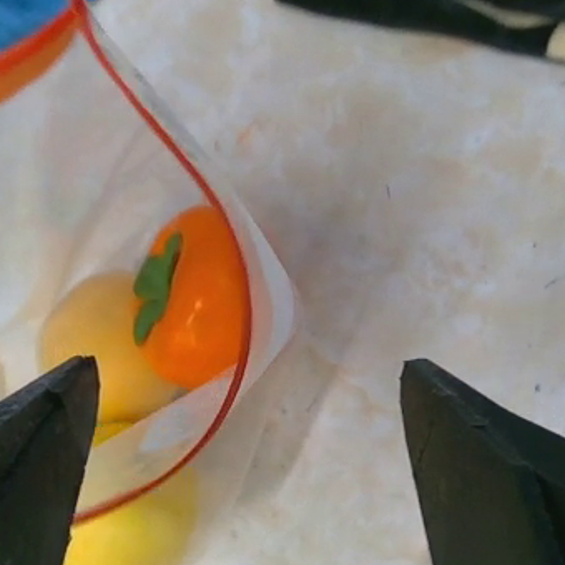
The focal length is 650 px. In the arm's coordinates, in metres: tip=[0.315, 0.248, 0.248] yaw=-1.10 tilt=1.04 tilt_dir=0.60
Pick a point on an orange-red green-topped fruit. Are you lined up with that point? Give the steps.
Orange-red green-topped fruit: pixel (191, 313)
Where the gripper would land if it went straight down: (343, 368)
Offset right in the image ≈ -0.053 m
Offset up in the image ≈ 0.021 m
Image right, in the arm's axes = (cos(yaw), sin(yaw)) = (cos(-1.10), sin(-1.10)) = (0.454, -0.891)
Image up, in the arm's axes = (-sin(yaw), cos(yaw)) = (0.891, 0.454)
Move = offset right × image right + offset up × image up = -0.053 × (0.454, -0.891) + 0.021 × (0.891, 0.454) = (-0.005, 0.057) m
Goal = tip + move = (0.315, 0.248) + (-0.005, 0.057) = (0.310, 0.305) m
Distance to move = √((-0.005)² + 0.057²) = 0.057 m
Lined up (within 0.02 m)? 0.057 ≥ 0.02, so no
